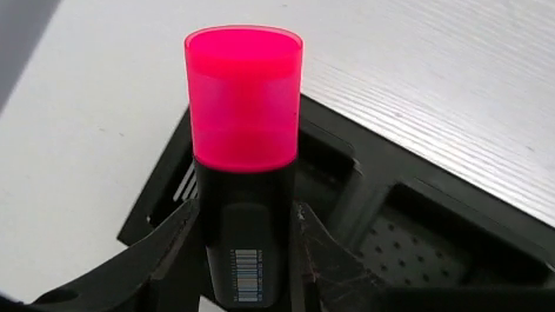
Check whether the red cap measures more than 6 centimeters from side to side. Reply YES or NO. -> NO
